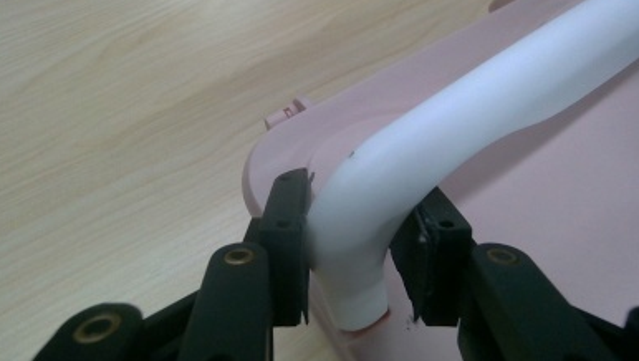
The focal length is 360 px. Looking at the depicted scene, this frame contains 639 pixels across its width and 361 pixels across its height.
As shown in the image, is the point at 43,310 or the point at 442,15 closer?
the point at 43,310

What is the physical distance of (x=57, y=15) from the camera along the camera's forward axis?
0.307m

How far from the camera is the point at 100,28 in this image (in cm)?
30.8

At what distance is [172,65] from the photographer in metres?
0.307

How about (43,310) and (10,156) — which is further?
(10,156)

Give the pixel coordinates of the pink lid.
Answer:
(547, 194)

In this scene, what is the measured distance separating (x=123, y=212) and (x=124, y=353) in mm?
247

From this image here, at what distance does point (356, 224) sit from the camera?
8.7cm

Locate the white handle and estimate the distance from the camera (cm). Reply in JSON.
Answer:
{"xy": [429, 143], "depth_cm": 8.8}

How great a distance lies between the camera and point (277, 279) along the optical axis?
0.254ft

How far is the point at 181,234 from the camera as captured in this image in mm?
269

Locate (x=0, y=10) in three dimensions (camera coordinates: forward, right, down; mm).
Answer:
(302, -273, -145)

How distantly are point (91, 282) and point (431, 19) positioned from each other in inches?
14.70

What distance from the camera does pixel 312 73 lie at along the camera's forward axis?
0.321 meters

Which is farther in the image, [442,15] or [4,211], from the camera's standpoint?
[442,15]

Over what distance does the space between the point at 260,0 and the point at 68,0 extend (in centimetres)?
16.9

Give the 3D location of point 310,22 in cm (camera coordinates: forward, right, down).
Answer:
(33.7, -0.9, -14.9)

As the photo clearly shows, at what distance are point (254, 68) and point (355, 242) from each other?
0.862 feet

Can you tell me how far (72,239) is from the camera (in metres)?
0.258
